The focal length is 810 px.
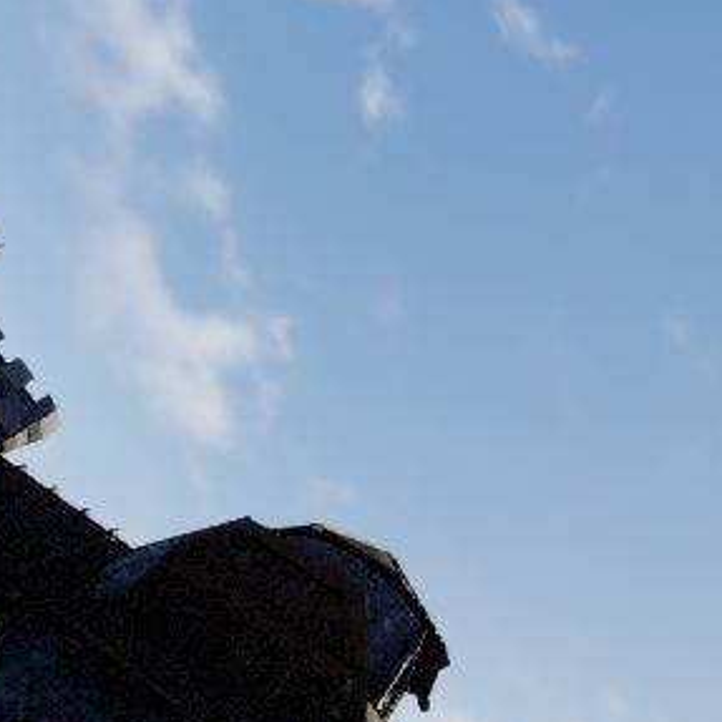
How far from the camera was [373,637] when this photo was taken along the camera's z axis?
1961 centimetres

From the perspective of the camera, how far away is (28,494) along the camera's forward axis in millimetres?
22012

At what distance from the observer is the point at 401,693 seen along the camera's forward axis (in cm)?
2238

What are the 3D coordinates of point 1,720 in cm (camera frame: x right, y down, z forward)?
(-618, 618, 1351)

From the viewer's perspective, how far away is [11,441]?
39.7m

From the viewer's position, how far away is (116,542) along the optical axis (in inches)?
851

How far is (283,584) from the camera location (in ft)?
53.2

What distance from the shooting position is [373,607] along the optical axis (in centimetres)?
2000

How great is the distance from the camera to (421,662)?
22295 millimetres

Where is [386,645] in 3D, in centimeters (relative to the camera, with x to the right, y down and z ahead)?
(55, 701, 1979)

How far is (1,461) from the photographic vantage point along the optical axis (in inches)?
910
